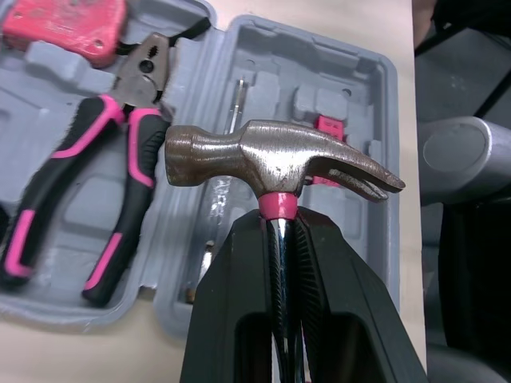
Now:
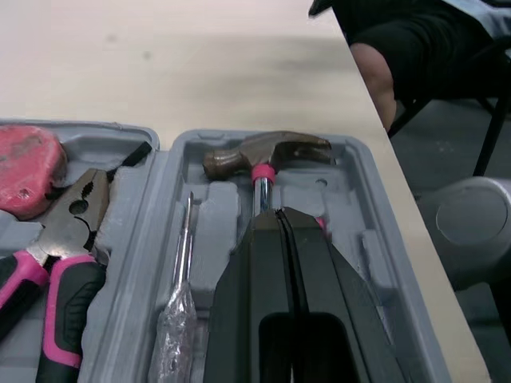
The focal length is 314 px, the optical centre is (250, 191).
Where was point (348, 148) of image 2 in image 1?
[379, 67]
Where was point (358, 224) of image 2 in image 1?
[369, 134]
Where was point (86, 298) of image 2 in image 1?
[157, 142]
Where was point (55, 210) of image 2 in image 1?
[127, 65]
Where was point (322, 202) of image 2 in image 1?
[346, 109]
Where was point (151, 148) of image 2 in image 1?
[210, 25]
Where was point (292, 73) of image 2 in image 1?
out of view
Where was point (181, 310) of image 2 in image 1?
hidden
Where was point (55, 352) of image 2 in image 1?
[137, 174]
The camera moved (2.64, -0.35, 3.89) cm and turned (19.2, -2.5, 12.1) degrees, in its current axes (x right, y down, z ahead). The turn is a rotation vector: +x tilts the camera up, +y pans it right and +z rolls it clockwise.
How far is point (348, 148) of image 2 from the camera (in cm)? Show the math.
Same point in image 1: (379, 67)
Lens distortion: small
With the camera's turn undone = (379, 67) rotated by (-19.2, 2.5, -12.1) degrees = (367, 153)
Disparity in x = 367 - 348 = 19 px
Pixels from centre = 367 - 250 = 117 px
Depth = (focal length * move right - pixels from centre * move ahead) / disparity = (314 * 2.64 - 117 * 3.89) / 19 = (828.96 - 455.13) / 19 = 373.83 / 19 = 19.7 cm
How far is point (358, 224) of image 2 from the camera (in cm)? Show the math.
Same point in image 1: (369, 134)
Lens distortion: small
With the camera's turn undone = (369, 134) rotated by (-19.2, 2.5, -12.1) degrees = (379, 214)
Disparity in x = 379 - 358 = 21 px
Pixels from centre = 379 - 250 = 129 px
Depth = (focal length * move right - pixels from centre * move ahead) / disparity = (314 * 2.64 - 129 * 3.89) / 21 = (828.96 - 501.81) / 21 = 327.15 / 21 = 15.6 cm
